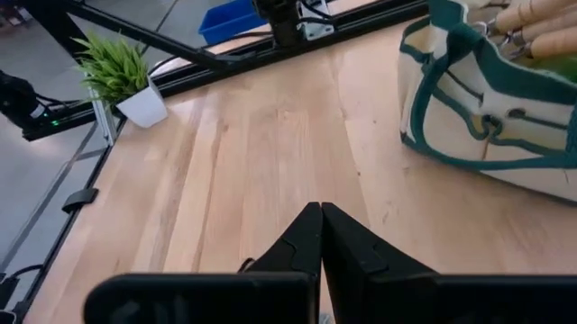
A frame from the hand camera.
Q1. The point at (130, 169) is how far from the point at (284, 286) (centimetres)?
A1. 51.9cm

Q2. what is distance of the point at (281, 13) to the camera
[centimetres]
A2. 49.9cm

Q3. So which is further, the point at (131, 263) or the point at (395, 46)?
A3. the point at (395, 46)

